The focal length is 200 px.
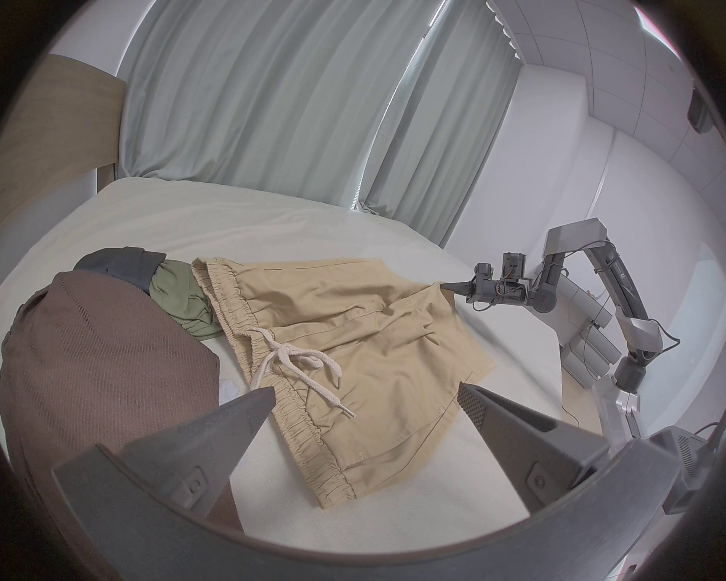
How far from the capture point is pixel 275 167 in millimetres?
927

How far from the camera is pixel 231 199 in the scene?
62.7cm

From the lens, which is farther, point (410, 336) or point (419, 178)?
point (419, 178)

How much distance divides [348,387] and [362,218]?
1.076m

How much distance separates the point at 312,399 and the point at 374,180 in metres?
1.494

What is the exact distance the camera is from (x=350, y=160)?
3.672ft

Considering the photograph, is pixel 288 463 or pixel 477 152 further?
pixel 477 152

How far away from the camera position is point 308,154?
972 millimetres

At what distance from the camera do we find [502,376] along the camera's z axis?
13.11 inches

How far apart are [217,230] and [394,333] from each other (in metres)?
0.450

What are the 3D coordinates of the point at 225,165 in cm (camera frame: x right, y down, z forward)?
(-70.9, -64.6, 77.1)

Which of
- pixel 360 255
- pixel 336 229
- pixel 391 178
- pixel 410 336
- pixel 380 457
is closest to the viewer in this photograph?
pixel 380 457

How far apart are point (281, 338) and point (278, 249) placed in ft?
0.949

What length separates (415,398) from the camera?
22.3 centimetres

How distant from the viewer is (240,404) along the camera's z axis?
2.59 inches

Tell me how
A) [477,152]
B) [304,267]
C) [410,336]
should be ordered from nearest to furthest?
[410,336] → [304,267] → [477,152]

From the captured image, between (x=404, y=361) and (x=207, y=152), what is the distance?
117.4 centimetres

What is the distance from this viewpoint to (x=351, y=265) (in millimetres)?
485

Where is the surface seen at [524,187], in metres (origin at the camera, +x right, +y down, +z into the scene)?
(1.726, -1.105, 1.562)

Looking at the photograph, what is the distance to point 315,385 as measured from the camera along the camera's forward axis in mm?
175

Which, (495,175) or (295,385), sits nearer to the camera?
(295,385)

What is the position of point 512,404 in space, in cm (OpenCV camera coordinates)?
(5.7, 4.3, 5.6)

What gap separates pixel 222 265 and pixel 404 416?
0.280 meters
